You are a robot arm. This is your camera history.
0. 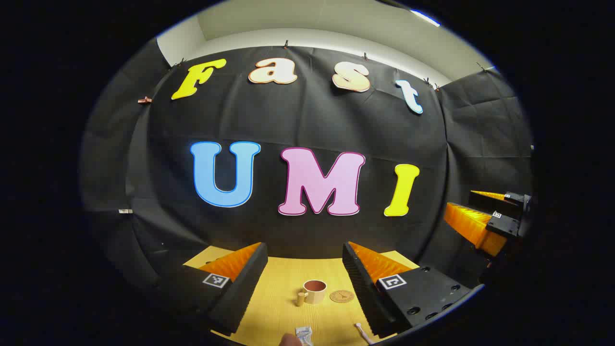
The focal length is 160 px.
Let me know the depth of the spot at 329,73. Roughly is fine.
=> 59 centimeters
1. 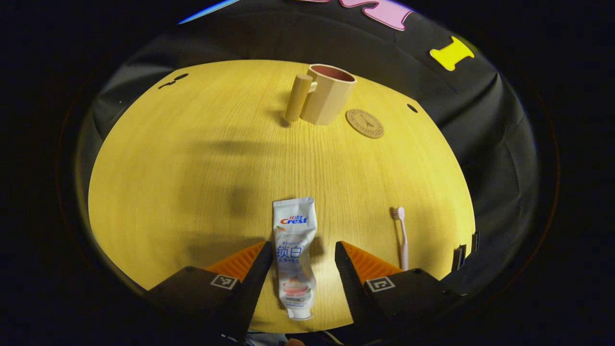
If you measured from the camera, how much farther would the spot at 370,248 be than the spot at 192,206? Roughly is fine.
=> 3 centimeters
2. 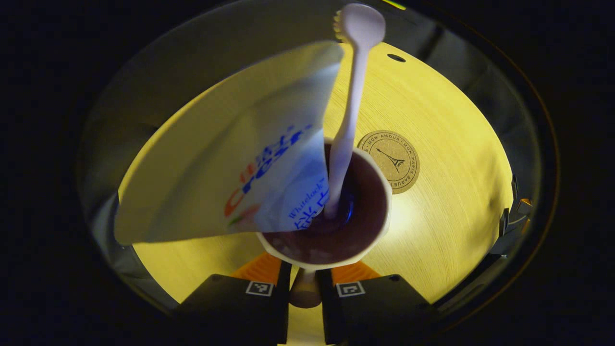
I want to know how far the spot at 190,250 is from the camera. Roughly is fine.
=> 17 centimeters
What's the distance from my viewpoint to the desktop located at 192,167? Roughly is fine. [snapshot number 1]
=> 17 centimeters
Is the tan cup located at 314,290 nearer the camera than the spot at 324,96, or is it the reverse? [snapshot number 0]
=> The tan cup located at 314,290
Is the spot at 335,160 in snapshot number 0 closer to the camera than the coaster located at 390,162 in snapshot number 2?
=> No
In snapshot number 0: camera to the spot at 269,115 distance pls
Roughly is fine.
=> 59 centimeters
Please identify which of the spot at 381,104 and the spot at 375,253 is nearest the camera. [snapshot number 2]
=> The spot at 375,253
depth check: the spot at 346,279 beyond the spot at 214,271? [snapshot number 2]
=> No
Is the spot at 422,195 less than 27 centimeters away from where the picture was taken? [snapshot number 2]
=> Yes
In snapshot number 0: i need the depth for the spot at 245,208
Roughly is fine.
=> 62 centimeters
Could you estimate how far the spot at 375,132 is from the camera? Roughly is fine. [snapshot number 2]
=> 19 centimeters
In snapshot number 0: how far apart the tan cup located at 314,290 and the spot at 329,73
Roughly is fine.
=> 104 centimeters
